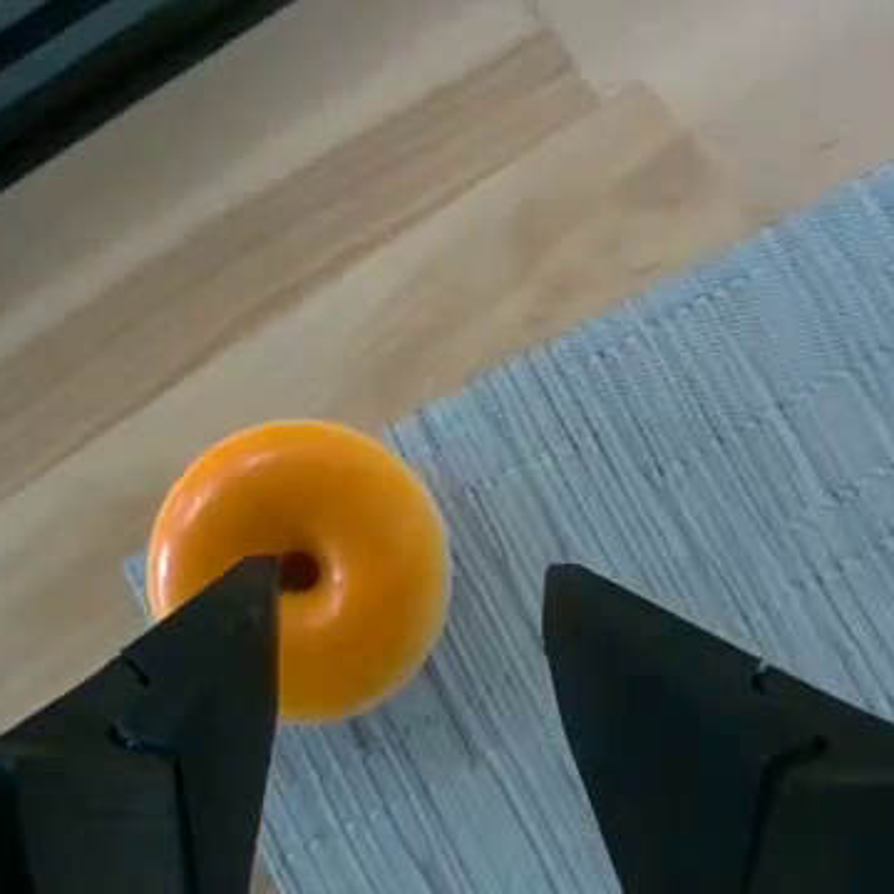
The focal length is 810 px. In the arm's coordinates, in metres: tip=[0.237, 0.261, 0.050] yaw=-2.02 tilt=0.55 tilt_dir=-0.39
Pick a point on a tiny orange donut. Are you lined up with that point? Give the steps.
Tiny orange donut: at (321, 559)
Going straight down, the gripper lands at: (416, 598)
Offset right in the picture ≈ -0.016 m
Offset up in the picture ≈ 0.007 m
Picture right, in the arm's axes = (cos(yaw), sin(yaw)) = (cos(-2.02), sin(-2.02)) = (-0.434, -0.901)
Picture up, in the arm's axes = (-sin(yaw), cos(yaw)) = (0.901, -0.434)
Move = offset right × picture right + offset up × picture up = -0.016 × (-0.434, -0.901) + 0.007 × (0.901, -0.434) = (0.013, 0.011) m
Goal = tip + move = (0.237, 0.261) + (0.013, 0.011) = (0.250, 0.272) m
Distance to move = √(0.013² + 0.011²) = 0.017 m
Lined up (within 0.02 m)? 0.017 < 0.02, so yes
